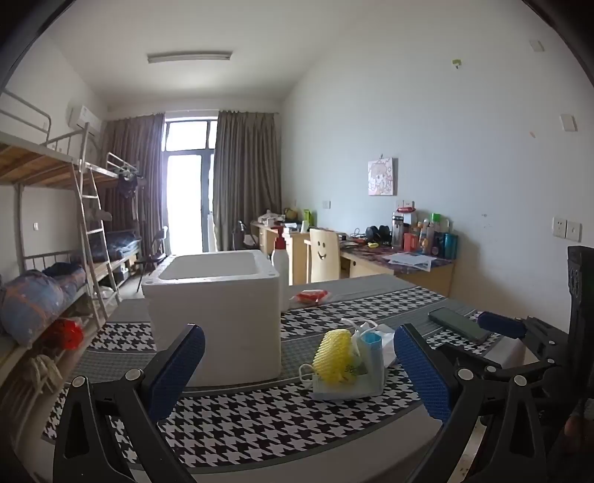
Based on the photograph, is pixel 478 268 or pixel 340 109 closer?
pixel 478 268

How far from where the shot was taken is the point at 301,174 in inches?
120.09

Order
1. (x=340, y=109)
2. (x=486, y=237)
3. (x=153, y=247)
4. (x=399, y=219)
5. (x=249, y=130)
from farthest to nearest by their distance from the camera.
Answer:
(x=249, y=130) > (x=153, y=247) > (x=340, y=109) > (x=399, y=219) > (x=486, y=237)

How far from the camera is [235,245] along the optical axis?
3.372 m

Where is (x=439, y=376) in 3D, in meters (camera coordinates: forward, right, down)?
(0.064, 0.052, 0.043)

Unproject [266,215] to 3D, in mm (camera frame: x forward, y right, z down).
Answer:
(3314, -465, -635)

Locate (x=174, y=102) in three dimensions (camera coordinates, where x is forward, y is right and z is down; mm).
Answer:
(2831, -2137, -2703)

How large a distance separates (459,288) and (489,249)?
308mm

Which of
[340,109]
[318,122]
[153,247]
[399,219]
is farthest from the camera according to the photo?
[153,247]

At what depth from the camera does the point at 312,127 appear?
262.7 cm

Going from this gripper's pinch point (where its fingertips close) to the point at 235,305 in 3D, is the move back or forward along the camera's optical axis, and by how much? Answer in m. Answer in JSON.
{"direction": "forward", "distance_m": 0.128}

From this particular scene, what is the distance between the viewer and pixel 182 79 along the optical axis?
7.691 feet

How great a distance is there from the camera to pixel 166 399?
6.4 cm

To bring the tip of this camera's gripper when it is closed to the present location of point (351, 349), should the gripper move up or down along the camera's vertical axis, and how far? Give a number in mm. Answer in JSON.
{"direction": "down", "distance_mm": 72}

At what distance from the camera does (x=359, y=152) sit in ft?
6.118

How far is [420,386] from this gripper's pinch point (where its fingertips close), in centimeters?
7.8

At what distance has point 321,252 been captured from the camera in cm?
146.3

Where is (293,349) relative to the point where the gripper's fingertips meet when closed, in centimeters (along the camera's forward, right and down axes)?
(25.4, -0.8, 12.5)

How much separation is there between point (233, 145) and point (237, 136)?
178 millimetres

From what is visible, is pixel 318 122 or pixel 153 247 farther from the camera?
pixel 153 247

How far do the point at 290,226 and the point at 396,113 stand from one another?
54.64 inches

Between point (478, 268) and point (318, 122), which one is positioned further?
point (318, 122)

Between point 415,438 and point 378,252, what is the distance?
116.2 cm

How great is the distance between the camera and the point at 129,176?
222.6 cm

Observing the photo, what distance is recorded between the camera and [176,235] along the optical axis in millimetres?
3530

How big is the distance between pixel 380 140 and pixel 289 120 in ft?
7.465

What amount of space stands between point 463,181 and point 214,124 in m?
3.901
